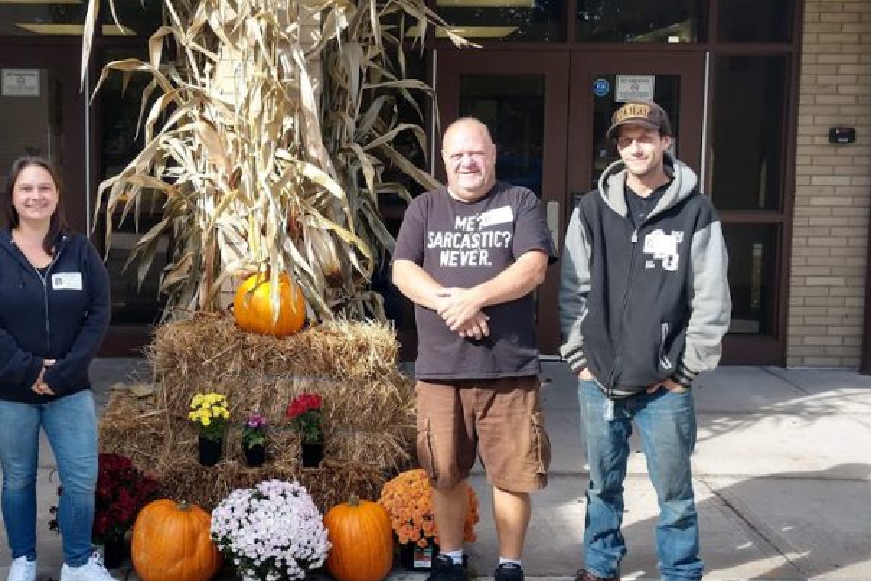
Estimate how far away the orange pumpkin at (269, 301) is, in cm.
434.4
